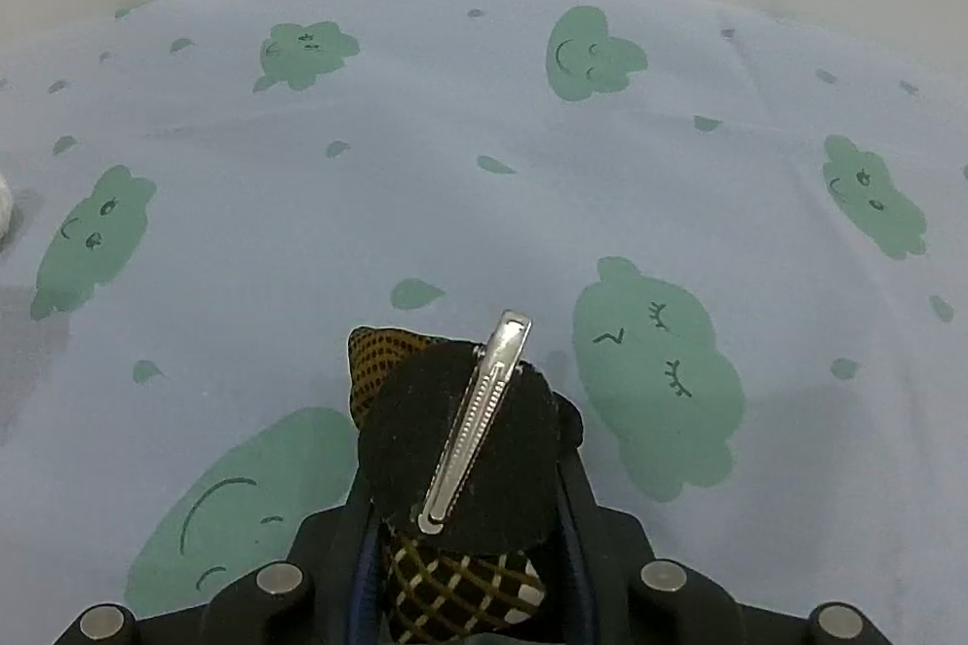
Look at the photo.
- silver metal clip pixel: <480, 425>
